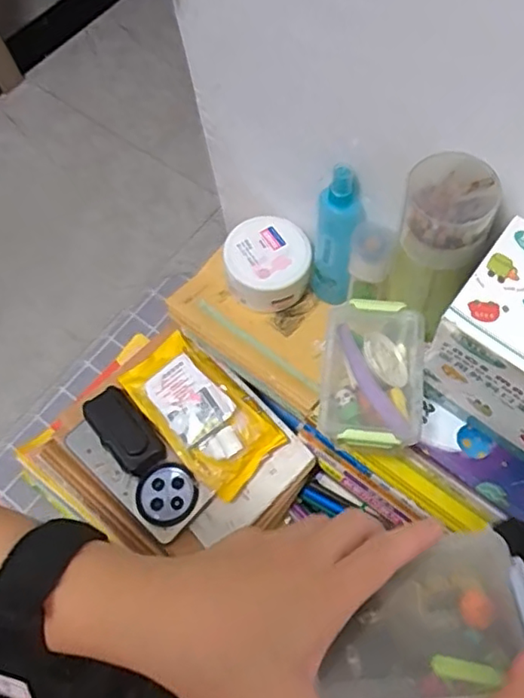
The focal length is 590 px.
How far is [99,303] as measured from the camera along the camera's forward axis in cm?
151.2

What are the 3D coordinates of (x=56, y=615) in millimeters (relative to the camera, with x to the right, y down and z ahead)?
(-83, 108, 262)

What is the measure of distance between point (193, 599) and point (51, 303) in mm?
1387

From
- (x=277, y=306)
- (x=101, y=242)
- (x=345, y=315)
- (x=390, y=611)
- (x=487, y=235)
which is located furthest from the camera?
(x=101, y=242)

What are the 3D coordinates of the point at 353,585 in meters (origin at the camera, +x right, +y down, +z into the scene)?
(0.043, 0.109, 0.286)

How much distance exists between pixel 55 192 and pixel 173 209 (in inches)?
14.66

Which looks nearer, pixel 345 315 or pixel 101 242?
pixel 345 315

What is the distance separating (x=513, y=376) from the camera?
1.271ft

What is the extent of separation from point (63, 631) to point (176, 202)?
50.39 inches

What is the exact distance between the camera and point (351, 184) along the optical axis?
0.498 m

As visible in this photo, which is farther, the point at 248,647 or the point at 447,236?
the point at 447,236

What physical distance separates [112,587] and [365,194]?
37.4 cm

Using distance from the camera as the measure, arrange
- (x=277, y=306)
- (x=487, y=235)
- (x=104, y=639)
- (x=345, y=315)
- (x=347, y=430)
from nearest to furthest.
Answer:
(x=104, y=639), (x=487, y=235), (x=347, y=430), (x=345, y=315), (x=277, y=306)

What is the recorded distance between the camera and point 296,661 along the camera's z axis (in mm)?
267

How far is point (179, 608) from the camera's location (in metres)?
0.264

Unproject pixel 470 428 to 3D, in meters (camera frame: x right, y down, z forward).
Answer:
(0.182, 0.069, 0.511)

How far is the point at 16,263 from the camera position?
1596 mm

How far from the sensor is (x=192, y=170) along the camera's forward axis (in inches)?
61.71

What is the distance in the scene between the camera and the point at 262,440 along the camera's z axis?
2.190 ft

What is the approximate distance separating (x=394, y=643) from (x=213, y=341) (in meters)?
0.429

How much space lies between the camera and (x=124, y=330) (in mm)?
898

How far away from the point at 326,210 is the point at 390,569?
1.091ft

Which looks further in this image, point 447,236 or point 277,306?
point 277,306
